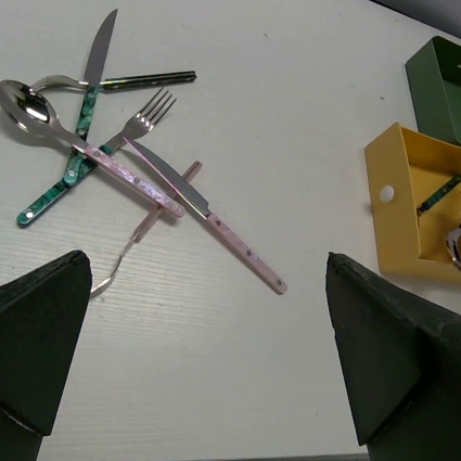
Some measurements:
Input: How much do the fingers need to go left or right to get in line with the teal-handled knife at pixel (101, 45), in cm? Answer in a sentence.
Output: The left/right gap between the gripper fingers and the teal-handled knife at pixel (101, 45) measures 13.6 centimetres left.
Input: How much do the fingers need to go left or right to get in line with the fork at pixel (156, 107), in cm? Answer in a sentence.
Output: The left/right gap between the gripper fingers and the fork at pixel (156, 107) measures 7.2 centimetres left.
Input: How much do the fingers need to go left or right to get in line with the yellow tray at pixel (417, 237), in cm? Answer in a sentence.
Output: The left/right gap between the gripper fingers and the yellow tray at pixel (417, 237) measures 22.4 centimetres right.
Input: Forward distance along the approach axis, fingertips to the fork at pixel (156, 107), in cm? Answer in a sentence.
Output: Measured along the approach axis, the fingertips are short of the fork at pixel (156, 107) by 32.3 centimetres.
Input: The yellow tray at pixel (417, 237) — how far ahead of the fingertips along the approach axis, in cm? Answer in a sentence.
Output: For the fingertips to be even with the yellow tray at pixel (417, 237), the arm must advance 20.3 centimetres.
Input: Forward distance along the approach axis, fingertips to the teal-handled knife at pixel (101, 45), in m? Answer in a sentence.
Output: To be level with the teal-handled knife at pixel (101, 45), the gripper must still advance 0.377 metres.
